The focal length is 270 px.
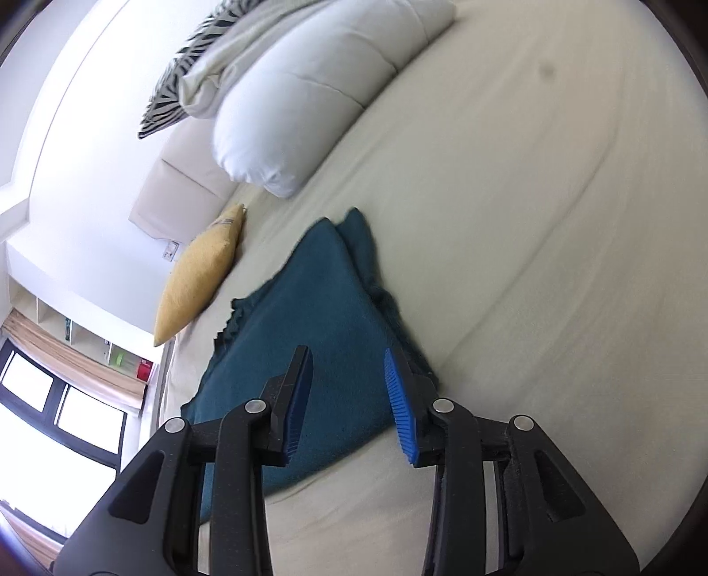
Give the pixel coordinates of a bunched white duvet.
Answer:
(309, 102)

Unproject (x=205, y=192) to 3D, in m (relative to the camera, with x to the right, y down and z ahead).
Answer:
(-0.910, -0.578, 1.482)

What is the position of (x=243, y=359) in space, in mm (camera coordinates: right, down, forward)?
(-122, 86, 291)

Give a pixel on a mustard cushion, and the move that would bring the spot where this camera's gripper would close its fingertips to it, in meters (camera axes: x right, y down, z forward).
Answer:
[199,283], offset (-0.378, -0.038, 0.483)

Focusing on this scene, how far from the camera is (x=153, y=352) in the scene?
174.3 centimetres

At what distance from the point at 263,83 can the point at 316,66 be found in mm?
90

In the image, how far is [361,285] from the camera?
20.0 cm

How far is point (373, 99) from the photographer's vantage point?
418 millimetres

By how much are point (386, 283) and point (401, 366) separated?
0.313 feet

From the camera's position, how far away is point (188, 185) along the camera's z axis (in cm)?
142.4

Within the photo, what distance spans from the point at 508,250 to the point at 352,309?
0.364ft

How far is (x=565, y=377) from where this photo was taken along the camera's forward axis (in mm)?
81

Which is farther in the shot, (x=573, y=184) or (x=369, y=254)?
(x=369, y=254)

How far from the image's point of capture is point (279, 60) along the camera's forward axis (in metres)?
0.326

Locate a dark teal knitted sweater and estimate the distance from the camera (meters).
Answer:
(319, 310), 0.224 meters

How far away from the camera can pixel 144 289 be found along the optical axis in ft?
5.835

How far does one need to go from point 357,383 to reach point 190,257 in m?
0.670

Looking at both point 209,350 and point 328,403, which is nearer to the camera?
point 328,403

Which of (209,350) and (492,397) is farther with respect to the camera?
(209,350)

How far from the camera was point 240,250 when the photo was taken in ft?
2.068
